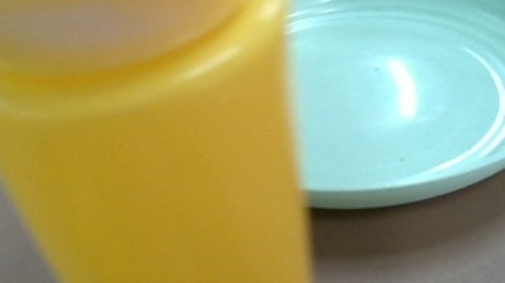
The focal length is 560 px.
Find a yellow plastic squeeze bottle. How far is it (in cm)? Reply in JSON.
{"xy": [118, 70], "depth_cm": 7.6}
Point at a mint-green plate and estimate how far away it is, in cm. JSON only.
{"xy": [437, 73], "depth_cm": 28.0}
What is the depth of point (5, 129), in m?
0.079
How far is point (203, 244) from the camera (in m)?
0.093
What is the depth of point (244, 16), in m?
0.078
